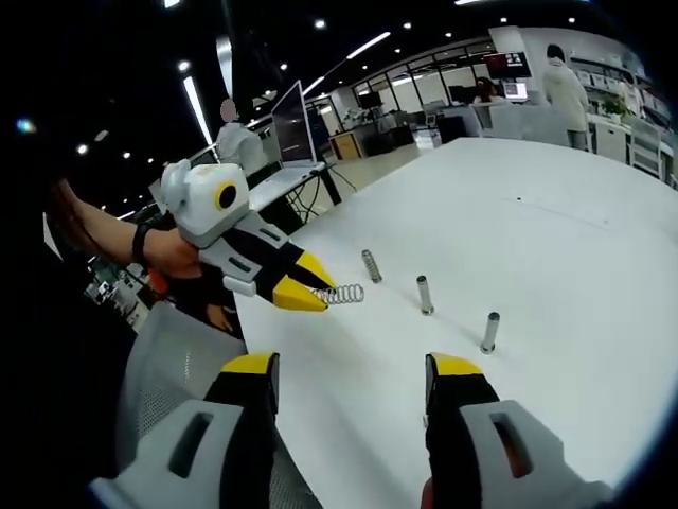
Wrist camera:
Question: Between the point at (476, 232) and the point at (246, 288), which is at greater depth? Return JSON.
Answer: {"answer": "point at (476, 232)"}

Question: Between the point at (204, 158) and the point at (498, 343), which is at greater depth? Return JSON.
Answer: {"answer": "point at (204, 158)"}

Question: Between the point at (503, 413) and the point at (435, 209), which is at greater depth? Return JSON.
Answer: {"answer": "point at (435, 209)"}

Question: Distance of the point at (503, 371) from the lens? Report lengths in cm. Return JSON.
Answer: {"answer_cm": 16.5}

